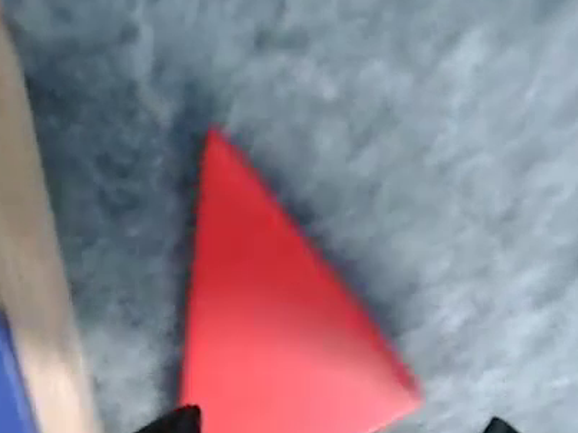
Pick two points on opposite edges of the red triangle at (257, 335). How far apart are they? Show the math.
Physical span ≈ 3.9 cm
Edges: (186, 332), (383, 341)
Span in the image = √((383 − 186)² + (341 − 332)²) = 197 px
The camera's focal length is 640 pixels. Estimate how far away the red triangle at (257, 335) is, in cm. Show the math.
Distance = focal length × physical span / span in the image = 640 × 3.9 / 197 = 12.7 cm
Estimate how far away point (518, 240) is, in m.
0.122
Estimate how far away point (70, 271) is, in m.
0.129
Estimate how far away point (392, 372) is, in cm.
12.8
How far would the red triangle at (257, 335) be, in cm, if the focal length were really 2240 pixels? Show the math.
Distance = focal length × physical span / span in the image = 2240 × 3.9 / 197 = 44.3 cm
